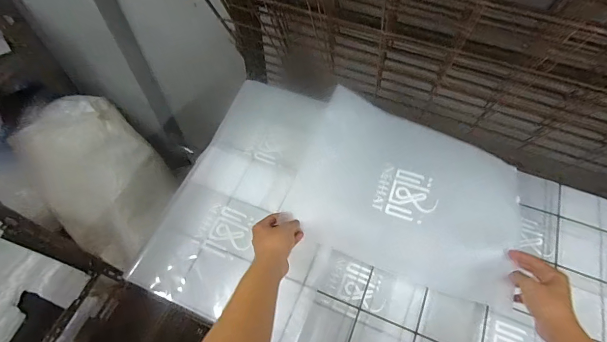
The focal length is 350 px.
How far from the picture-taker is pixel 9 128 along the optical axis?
119.9 cm

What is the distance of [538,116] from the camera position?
1.998 feet

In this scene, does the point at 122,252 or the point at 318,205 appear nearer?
the point at 318,205

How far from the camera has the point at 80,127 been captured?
1039 mm

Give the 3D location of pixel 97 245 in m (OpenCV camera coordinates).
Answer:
(-0.688, 0.251, 1.163)

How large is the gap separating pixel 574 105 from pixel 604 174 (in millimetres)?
235

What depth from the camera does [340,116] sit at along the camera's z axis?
2.216ft

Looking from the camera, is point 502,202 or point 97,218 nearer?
point 502,202

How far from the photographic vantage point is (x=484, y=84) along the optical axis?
60.5 centimetres

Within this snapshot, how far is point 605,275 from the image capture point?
611 millimetres

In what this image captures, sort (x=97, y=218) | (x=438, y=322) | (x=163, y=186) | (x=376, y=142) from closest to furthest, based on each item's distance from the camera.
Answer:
(x=438, y=322)
(x=376, y=142)
(x=97, y=218)
(x=163, y=186)

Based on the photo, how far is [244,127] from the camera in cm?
77.6

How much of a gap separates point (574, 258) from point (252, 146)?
651 mm

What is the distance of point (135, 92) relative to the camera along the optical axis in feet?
4.000

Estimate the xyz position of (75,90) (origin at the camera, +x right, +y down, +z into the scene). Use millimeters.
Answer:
(-897, -318, 1366)

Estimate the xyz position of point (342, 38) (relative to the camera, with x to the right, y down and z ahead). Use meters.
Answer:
(0.074, -0.253, 0.662)

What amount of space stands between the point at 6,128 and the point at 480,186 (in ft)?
4.792

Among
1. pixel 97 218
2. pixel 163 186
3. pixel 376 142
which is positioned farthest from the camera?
pixel 163 186

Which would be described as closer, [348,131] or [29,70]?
[348,131]

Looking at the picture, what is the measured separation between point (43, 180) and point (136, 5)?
0.616 m

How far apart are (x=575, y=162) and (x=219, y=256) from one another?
2.353ft

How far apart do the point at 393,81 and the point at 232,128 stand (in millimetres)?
357

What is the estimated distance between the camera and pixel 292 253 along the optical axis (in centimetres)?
62.3
